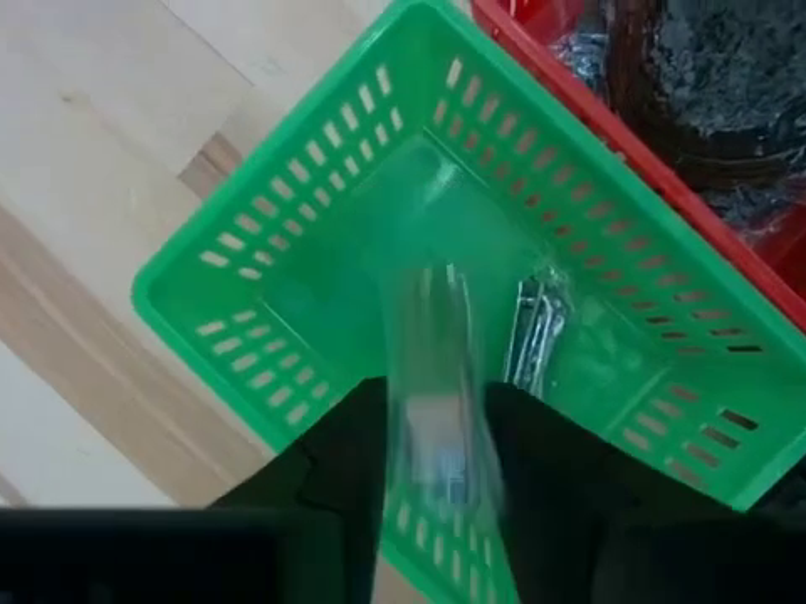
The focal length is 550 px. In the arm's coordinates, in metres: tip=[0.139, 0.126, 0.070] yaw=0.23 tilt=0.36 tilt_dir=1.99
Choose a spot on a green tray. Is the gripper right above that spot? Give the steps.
Green tray: at (425, 156)
Spot straight below the gripper: (431, 354)
Gap right in the image ~ -0.002 m
Gap up in the image ~ 0.070 m
Image right, in the arm's axes = (cos(yaw), sin(yaw)) = (cos(0.23), sin(0.23)) = (0.974, 0.228)
Image up, in the arm's axes = (-sin(yaw), cos(yaw)) = (-0.228, 0.974)
Move = gap right * image right + gap up * image up = -0.002 * (0.974, 0.228) + 0.070 * (-0.228, 0.974) = (-0.018, 0.068) m
Target = tip + move = (0.139, 0.126) + (-0.018, 0.068) = (0.121, 0.194) m
Length of the move = sqrt((-0.018)**2 + 0.068**2) = 0.070 m
Lined up (within 0.02 m)? 0.070 >= 0.02, so no
